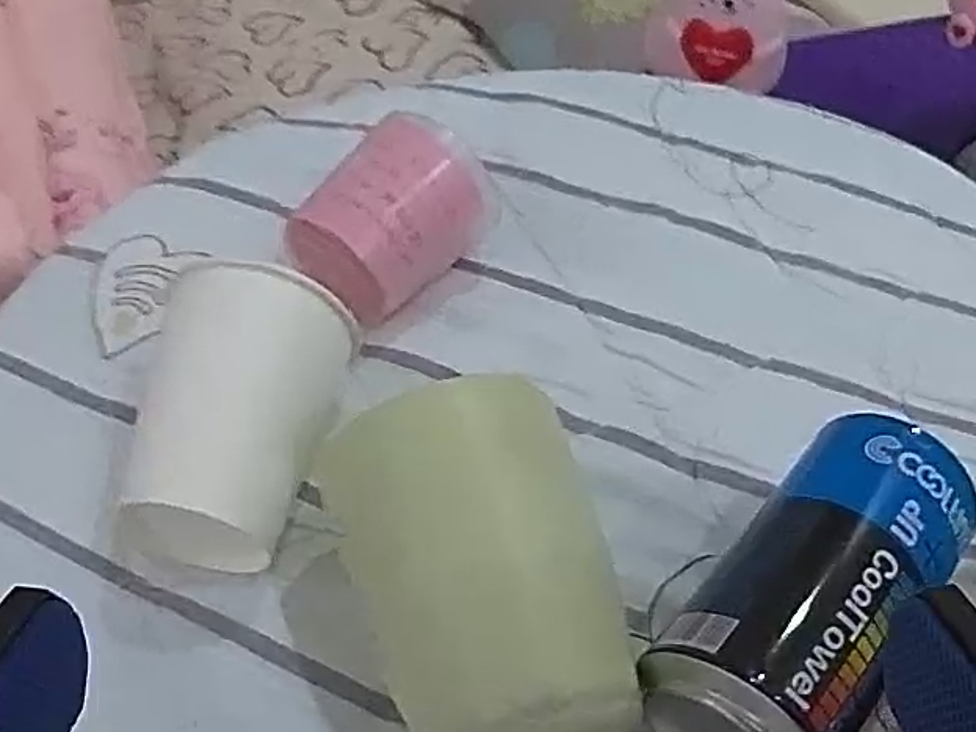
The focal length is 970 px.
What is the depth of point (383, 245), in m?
0.363
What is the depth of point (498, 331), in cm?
38.6
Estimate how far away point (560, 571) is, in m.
0.249
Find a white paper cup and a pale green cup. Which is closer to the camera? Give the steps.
White paper cup: pixel (251, 364), depth ≈ 29.9 cm
Pale green cup: pixel (478, 561), depth ≈ 24.7 cm
Depths: 24.7 < 29.9
Answer: pale green cup
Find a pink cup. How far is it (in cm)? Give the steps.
Pixel: (408, 201)
Opposite edges: (337, 167), (447, 268)
Span in pixels = sqrt((447 - 337)^2 + (268 - 167)^2) = 149 px
Physical span ≈ 5.9 cm
Distance = focal length * physical span / span in pixels = 970 * 5.9 / 149 = 38.4 cm
